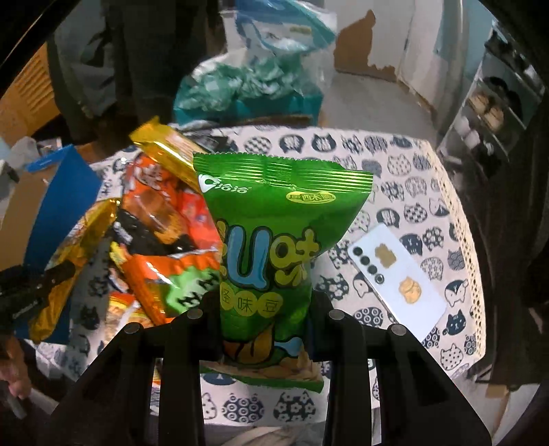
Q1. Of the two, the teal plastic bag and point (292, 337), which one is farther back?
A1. teal plastic bag

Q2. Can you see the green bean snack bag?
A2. Yep.

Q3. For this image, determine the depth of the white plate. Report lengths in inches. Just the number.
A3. Not found.

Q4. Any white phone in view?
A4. Yep.

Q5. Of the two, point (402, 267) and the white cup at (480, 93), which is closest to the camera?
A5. Not in this picture.

